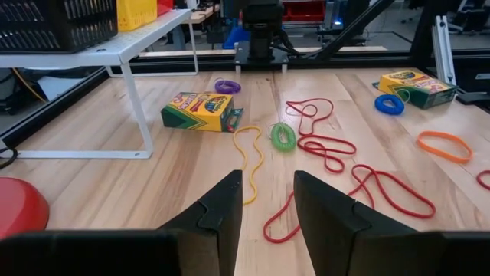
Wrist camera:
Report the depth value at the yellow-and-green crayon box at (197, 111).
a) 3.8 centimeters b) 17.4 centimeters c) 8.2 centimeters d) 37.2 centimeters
d

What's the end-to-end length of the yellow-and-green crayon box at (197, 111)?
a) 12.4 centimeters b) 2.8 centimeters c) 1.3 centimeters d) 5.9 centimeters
a

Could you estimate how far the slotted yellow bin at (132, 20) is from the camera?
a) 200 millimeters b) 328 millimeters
b

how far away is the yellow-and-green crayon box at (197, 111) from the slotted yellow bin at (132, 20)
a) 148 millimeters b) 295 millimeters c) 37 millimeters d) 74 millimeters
a

